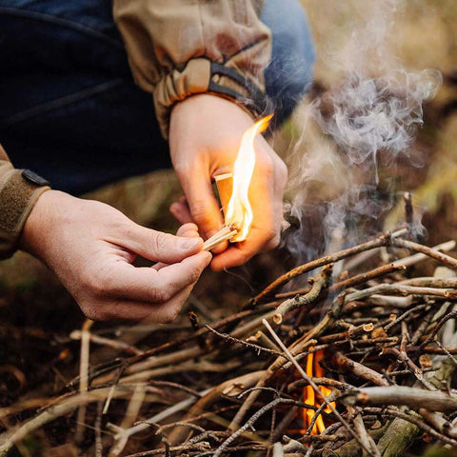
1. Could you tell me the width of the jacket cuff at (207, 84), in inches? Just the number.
3.3
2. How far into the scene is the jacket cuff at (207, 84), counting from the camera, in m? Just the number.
0.528
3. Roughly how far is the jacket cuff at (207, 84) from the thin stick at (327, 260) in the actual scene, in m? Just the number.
0.164
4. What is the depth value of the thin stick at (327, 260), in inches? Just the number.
18.2
